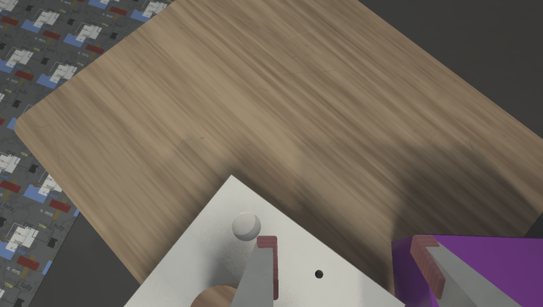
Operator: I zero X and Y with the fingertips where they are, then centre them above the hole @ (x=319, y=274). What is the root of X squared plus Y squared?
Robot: 0.013 metres
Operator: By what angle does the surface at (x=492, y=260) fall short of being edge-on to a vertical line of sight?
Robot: 90 deg
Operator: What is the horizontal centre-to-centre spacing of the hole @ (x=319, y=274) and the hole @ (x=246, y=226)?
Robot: 0.060 metres
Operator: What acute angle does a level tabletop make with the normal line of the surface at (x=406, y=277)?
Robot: 0 deg
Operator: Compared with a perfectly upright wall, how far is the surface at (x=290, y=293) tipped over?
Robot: 90 deg
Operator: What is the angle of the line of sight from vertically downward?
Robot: 18 deg
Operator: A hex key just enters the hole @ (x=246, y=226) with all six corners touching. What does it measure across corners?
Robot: 0.021 metres
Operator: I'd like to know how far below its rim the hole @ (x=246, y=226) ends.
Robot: 0.004 metres
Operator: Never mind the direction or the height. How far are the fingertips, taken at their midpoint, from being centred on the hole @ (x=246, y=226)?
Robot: 0.051 metres
